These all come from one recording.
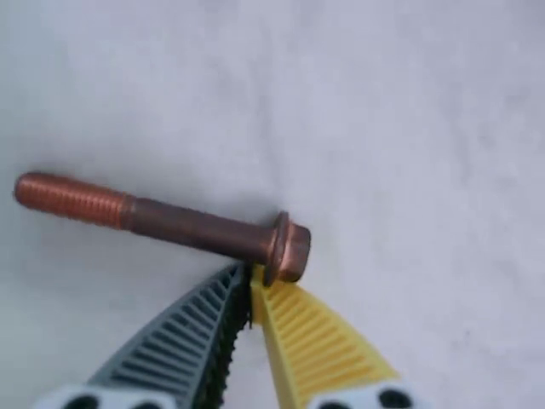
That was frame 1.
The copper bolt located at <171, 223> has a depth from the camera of 10.9 cm.
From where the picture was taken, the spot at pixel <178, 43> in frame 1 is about 9.5 cm away.
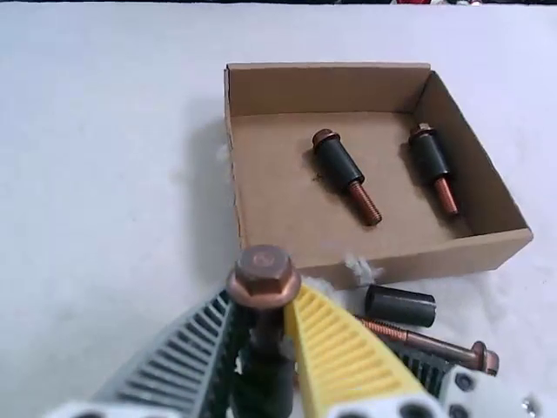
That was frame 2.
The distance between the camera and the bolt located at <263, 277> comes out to 10.9 cm.
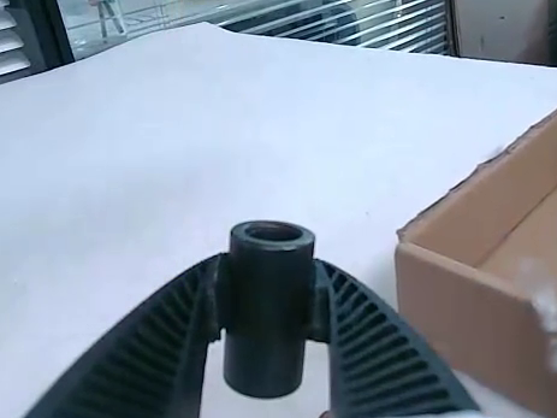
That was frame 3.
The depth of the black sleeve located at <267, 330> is 11.3 cm.
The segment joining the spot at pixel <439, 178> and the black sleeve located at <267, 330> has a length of 19.6 cm.
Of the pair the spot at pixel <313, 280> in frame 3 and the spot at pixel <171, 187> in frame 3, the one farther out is the spot at pixel <171, 187> in frame 3.
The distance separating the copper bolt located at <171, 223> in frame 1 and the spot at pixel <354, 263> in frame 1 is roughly 5.8 cm.
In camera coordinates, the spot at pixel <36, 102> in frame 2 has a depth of 29.1 cm.
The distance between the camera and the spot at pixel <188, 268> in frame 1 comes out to 12.2 cm.
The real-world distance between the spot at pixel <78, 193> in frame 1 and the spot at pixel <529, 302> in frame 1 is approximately 14.6 cm.
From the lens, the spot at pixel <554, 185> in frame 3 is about 23.9 cm away.
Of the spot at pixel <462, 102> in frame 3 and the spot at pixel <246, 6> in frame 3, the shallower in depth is the spot at pixel <462, 102> in frame 3.
